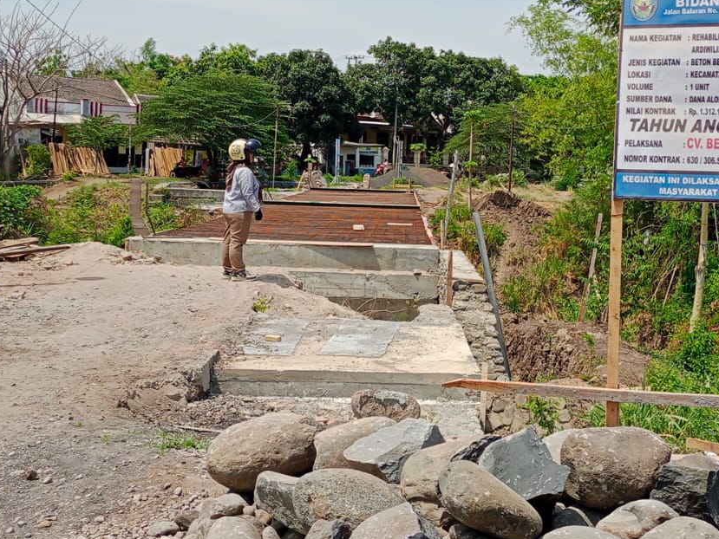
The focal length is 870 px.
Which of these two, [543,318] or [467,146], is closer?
[543,318]

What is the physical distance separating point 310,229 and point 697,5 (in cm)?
1092

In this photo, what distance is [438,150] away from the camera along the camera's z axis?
2076 inches

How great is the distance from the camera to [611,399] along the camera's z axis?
15.8 feet

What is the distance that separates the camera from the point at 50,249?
1289 cm

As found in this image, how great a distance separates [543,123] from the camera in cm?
1613

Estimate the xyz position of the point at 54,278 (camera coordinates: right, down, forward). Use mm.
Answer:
(-3687, 95, 11033)

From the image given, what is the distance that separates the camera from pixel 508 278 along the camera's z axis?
52.9ft

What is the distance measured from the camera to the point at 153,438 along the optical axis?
5.45m

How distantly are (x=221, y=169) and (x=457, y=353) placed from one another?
99.1 feet

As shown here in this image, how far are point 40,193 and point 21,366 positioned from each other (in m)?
15.3

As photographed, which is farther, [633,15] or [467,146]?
[467,146]

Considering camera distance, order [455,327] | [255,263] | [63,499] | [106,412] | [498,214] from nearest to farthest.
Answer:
1. [63,499]
2. [106,412]
3. [455,327]
4. [255,263]
5. [498,214]

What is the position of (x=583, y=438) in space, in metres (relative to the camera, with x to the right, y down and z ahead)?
(0.97, 0.73, 3.71)

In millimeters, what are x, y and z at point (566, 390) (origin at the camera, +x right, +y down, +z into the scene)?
(1143, 666, 4732)

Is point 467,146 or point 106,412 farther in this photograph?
point 467,146

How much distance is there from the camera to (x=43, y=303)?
9.41m

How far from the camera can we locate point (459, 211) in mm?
20939

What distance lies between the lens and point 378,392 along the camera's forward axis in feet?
19.2

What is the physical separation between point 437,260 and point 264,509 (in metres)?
8.65

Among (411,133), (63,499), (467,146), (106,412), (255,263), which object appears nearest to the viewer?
(63,499)

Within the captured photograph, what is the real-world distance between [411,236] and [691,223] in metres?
4.67

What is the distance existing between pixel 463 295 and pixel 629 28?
7.23 m
